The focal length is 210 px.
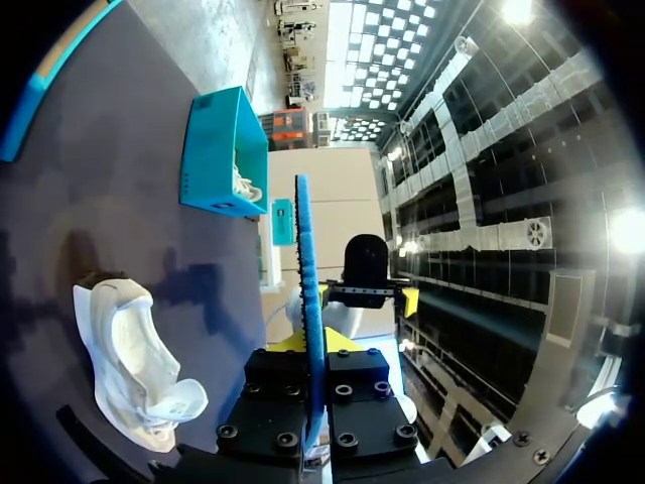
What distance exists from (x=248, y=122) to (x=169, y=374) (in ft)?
2.263

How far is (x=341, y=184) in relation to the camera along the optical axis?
101.20 inches

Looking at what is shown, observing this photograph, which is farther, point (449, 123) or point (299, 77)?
point (299, 77)

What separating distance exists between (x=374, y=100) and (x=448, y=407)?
34.079 ft

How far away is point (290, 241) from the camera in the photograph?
1886mm

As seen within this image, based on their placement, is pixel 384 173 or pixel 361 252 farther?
pixel 384 173

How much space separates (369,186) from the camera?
257.7 cm

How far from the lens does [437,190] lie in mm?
5477

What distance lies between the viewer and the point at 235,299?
0.725 meters

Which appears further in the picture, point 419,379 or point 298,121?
point 419,379

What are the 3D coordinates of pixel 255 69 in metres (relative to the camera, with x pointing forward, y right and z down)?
(3.239, -1.403, -3.832)

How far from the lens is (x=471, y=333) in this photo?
3873 mm

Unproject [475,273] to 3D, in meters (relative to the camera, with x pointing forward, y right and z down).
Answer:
(4.142, 3.732, 0.647)

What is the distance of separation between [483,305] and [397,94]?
7.362 metres

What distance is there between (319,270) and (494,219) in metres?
4.131

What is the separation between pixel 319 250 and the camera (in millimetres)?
2396

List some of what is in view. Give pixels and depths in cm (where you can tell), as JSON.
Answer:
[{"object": "insole", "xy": [307, 292]}, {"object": "teal box", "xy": [217, 151], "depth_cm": 39.8}]

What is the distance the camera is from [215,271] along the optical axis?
0.583 m
